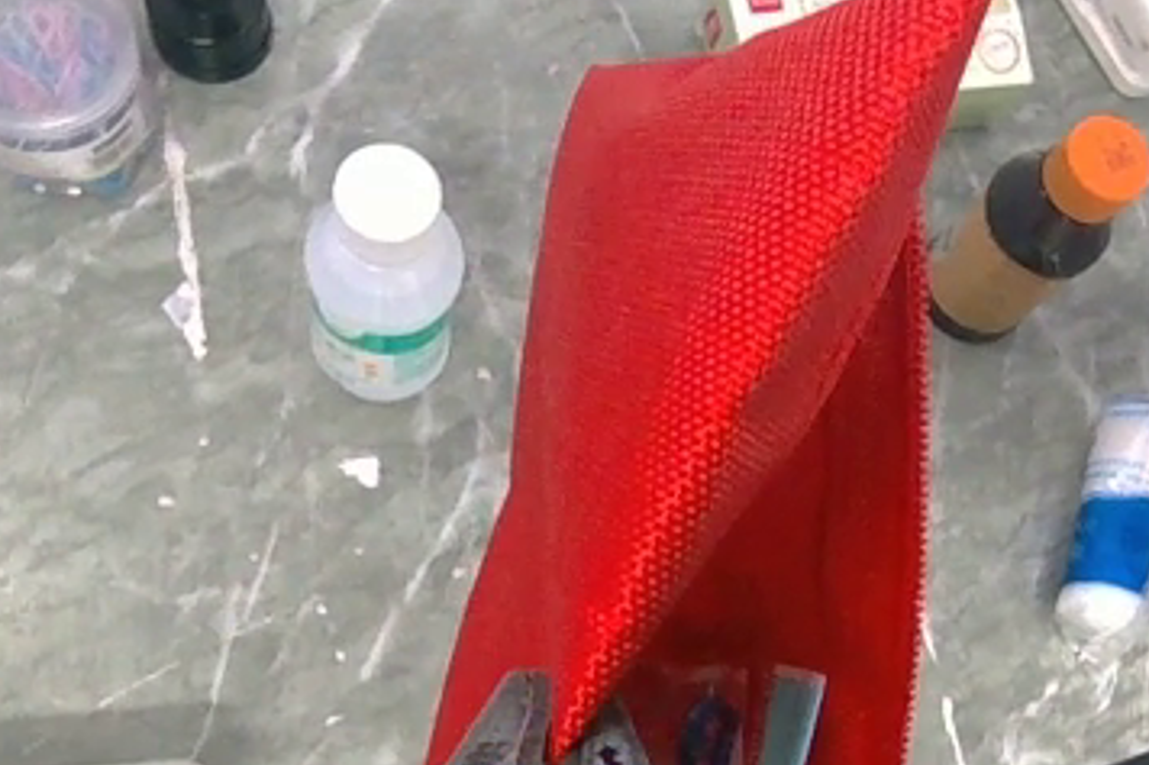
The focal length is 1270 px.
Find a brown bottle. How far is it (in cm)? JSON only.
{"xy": [1050, 208], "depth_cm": 39.9}
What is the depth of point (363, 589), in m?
0.412
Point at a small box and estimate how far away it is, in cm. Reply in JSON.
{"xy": [756, 1], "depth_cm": 44.8}
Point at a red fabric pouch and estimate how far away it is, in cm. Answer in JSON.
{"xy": [711, 508], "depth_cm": 12.4}
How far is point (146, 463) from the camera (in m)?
0.408
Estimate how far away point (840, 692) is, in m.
0.177
